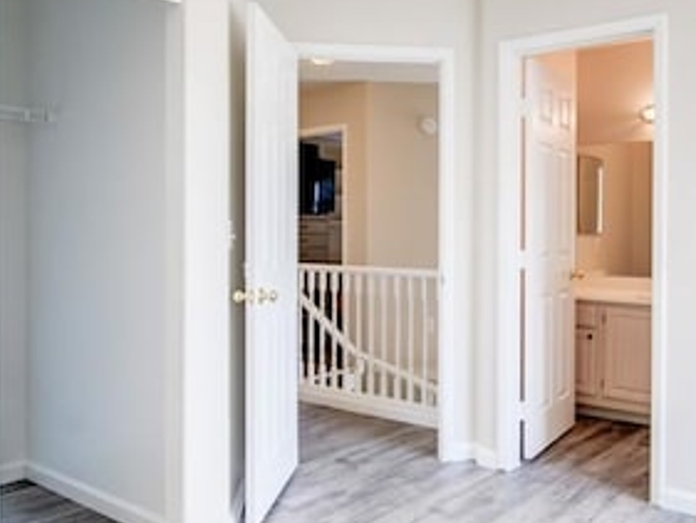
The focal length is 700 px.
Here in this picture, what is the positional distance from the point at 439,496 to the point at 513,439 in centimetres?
55

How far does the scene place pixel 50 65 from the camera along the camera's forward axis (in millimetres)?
3334

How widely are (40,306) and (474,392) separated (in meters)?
2.13

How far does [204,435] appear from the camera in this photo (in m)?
2.72

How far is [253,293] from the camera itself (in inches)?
111

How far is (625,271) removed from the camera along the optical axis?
4.75 m

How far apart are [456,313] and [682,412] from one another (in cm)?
121

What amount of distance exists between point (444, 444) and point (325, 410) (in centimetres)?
132

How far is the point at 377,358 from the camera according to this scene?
4.86 metres

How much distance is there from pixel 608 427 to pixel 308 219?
167 inches

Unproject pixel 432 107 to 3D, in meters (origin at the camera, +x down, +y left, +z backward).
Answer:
(-1.39, -0.79, -6.27)

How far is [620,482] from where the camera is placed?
326 cm

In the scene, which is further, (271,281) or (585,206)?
(585,206)

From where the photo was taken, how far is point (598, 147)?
15.6 ft

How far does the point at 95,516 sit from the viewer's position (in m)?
3.19

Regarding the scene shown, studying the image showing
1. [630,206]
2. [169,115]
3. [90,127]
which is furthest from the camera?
[630,206]

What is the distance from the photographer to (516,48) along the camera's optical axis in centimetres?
339

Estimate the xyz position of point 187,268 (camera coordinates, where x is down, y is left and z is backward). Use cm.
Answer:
(3, 55, -263)

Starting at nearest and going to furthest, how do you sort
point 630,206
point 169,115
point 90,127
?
point 169,115, point 90,127, point 630,206

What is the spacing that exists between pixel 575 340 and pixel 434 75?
2.27 meters

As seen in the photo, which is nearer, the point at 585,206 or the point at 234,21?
the point at 234,21

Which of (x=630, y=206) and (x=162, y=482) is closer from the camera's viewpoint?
(x=162, y=482)

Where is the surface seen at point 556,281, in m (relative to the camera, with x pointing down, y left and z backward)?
(0.11, -1.20, -3.86)
